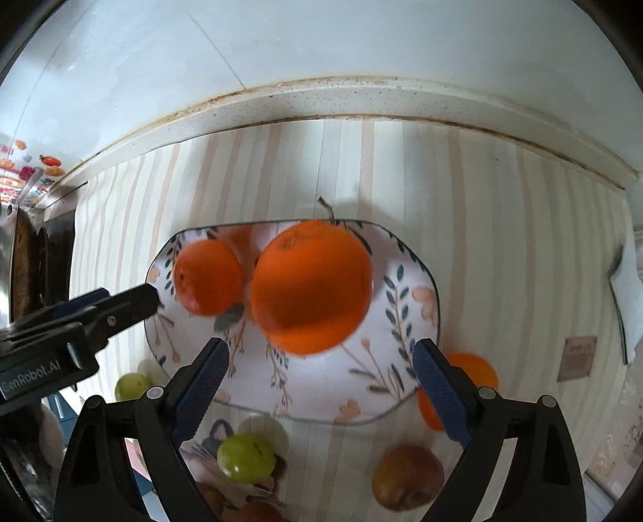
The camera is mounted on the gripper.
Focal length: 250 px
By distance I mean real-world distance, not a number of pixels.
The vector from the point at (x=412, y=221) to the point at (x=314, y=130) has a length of 5.3 inches.
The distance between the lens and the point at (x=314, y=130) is 8.8 inches.
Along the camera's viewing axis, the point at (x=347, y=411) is 7.0 inches out.
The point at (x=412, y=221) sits 7.9 inches from the camera.
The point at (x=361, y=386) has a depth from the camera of 7.4 inches.
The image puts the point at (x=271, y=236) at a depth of 7.9 inches.
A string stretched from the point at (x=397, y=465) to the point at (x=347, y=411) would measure 2.6 inches.
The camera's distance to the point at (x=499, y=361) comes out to 6.8 inches.
